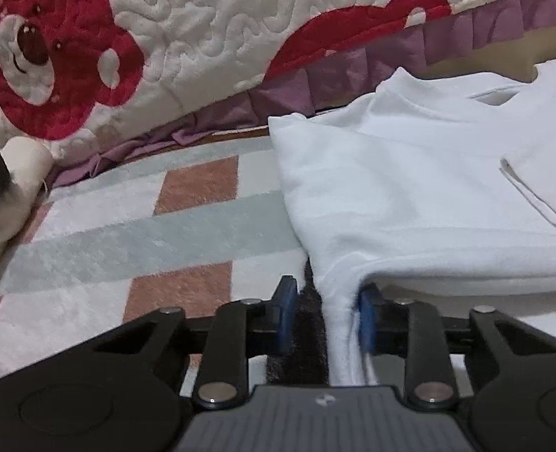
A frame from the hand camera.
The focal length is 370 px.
Point column 492, row 349 sits 3 in from the camera.
From the lens, point column 326, row 132 is about 9 in away.
Between point column 492, row 349 and point column 298, row 104, the distance is 12 in.
When point column 543, row 86 and point column 54, row 336 are compared by camera distance, the farther is point column 543, row 86.
Point column 381, row 85 and point column 93, row 149 are 12 in apart.
Looking at point column 93, row 149 and point column 381, row 85, the one further back is point column 93, row 149.
The distance between the camera and point column 298, row 104 comes out to 14 in.
